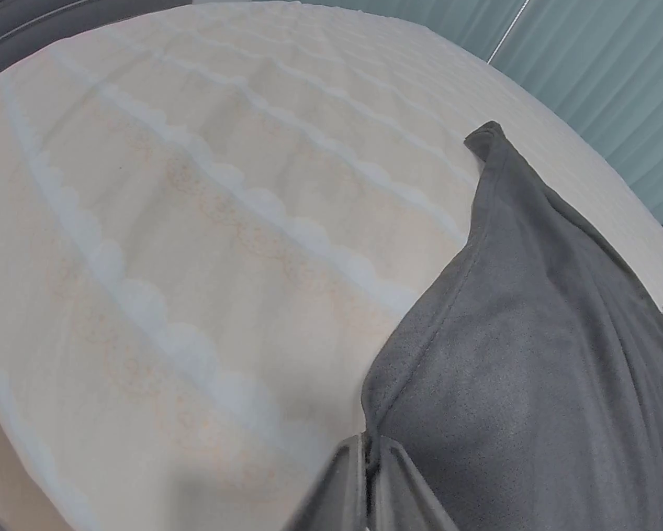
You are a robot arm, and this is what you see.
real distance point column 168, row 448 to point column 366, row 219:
13.8 centimetres
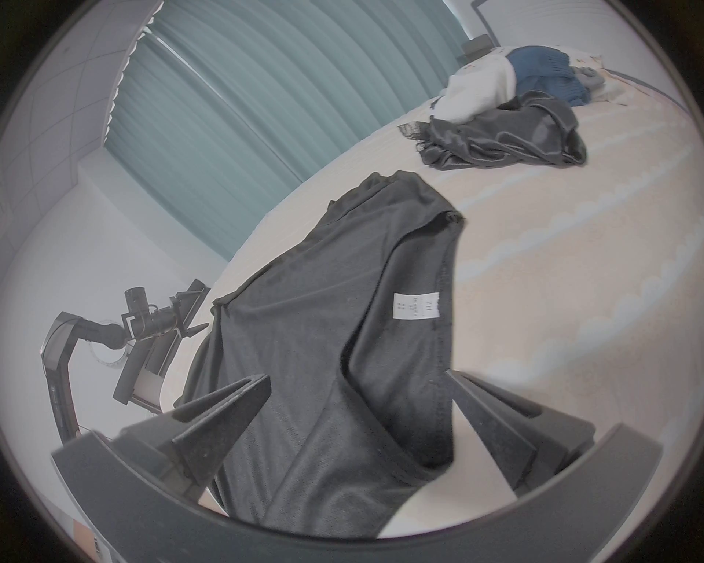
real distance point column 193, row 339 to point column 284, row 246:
52.2 centimetres
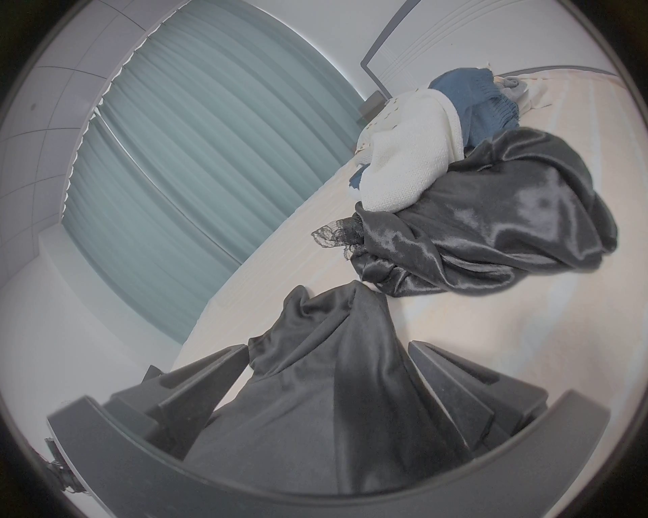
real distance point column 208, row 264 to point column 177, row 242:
35.9 centimetres
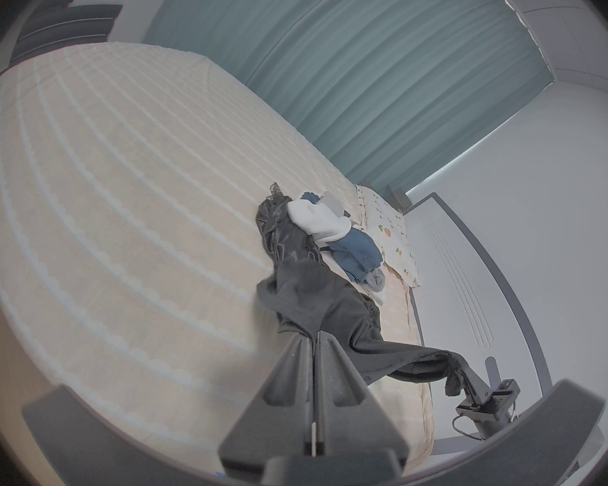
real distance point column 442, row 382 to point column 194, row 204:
94.4 centimetres
